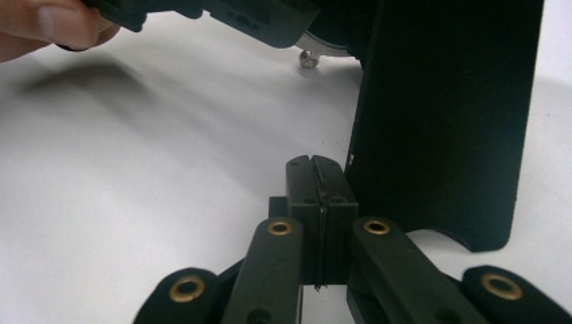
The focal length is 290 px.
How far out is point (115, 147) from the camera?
151mm

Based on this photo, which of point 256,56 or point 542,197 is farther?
point 256,56

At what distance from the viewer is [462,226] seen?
0.11 meters

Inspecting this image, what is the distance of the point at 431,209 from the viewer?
95 mm

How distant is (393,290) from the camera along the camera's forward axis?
5.0 centimetres

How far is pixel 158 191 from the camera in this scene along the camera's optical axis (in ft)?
0.44

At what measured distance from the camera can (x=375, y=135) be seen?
100 millimetres

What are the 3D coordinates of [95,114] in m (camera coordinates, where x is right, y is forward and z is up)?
(-0.109, 0.166, 0.027)

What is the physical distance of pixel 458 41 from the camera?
4.09 inches

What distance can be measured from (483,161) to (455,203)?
2.3cm

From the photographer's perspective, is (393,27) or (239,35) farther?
(239,35)

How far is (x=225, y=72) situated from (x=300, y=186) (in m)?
0.13

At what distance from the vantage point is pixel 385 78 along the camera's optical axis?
0.10m

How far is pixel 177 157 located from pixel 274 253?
0.10m

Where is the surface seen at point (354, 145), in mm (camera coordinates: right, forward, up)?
(21, 92, 5)

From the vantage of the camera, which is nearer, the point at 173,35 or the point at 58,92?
the point at 58,92

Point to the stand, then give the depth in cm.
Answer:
(445, 122), 10.8 cm

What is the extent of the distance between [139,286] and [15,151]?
0.11 m
